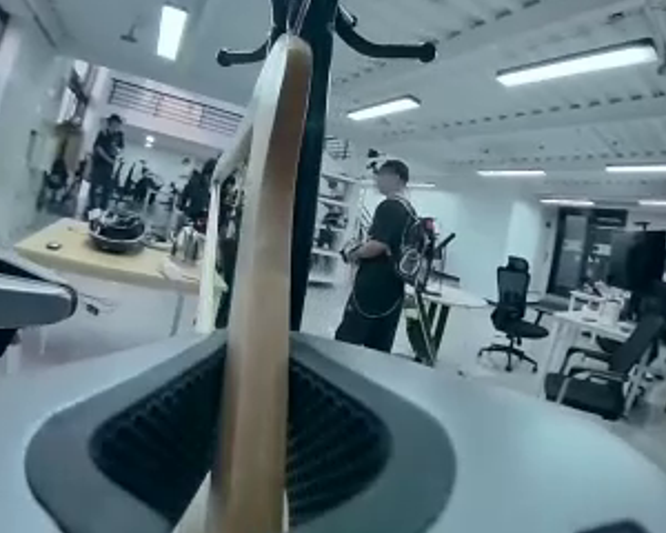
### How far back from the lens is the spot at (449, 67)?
108in

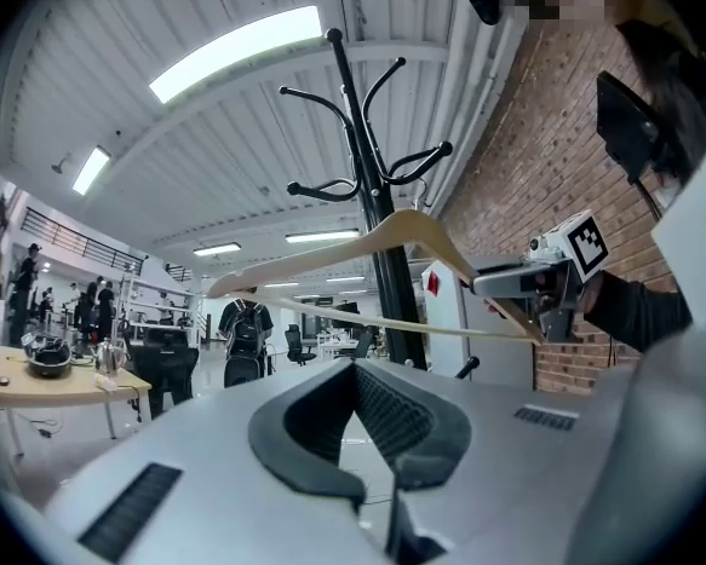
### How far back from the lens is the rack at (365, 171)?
11in

